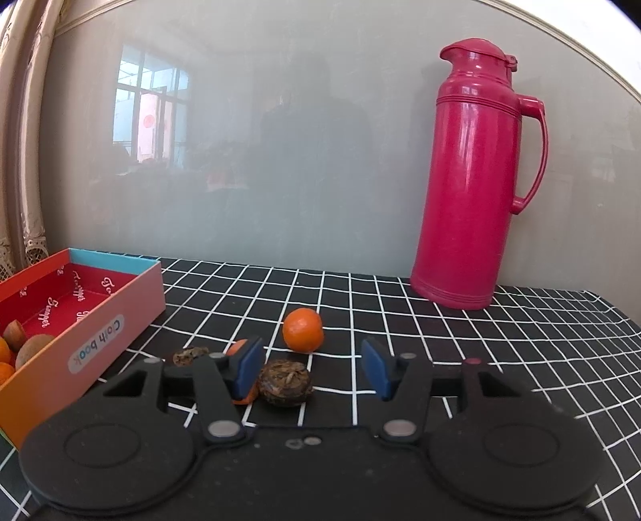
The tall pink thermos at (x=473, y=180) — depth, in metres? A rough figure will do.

0.33 metres or so.

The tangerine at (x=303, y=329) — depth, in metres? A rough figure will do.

0.26 metres or so.

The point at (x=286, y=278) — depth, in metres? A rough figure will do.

0.44 metres or so.

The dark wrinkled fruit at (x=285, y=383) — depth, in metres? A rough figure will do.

0.20 metres or so.

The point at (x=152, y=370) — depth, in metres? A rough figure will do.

0.08 metres or so.

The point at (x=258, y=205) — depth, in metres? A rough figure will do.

0.48 metres or so.

